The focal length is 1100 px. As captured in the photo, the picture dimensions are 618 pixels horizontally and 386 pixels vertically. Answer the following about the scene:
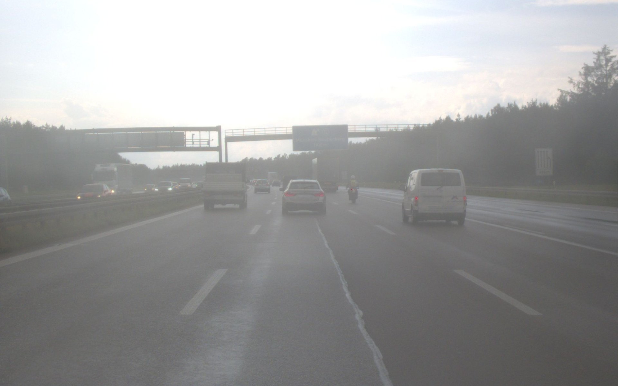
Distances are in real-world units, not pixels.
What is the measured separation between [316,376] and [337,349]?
65.3 inches

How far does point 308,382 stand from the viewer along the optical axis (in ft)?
27.3

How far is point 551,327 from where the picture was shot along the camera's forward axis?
11.5 meters

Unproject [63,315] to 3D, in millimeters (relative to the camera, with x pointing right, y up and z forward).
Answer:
(-2749, -1416, 12465)

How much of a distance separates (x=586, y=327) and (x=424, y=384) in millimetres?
3758

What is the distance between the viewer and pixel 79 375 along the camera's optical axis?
8567mm

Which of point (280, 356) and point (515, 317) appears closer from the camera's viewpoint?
point (280, 356)

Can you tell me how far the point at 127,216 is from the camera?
126ft

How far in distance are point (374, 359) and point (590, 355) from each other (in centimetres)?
194

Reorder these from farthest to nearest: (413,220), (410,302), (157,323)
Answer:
(413,220) > (410,302) > (157,323)

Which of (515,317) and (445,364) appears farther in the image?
(515,317)

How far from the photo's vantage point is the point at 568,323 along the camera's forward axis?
11.7m

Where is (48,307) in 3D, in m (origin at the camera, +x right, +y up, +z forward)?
(-3.11, -1.41, 13.30)

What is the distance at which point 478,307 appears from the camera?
43.3 feet

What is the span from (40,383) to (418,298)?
6.91 m

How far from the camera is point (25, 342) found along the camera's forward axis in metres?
10.3

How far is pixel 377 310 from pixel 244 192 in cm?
3944

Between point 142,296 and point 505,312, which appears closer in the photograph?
point 505,312

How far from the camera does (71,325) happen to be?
460 inches

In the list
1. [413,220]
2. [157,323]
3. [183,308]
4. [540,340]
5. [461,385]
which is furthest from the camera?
[413,220]

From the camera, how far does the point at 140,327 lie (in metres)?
11.4

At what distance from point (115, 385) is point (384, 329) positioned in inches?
152

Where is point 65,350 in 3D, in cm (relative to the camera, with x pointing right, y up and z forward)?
(-212, -141, 968)
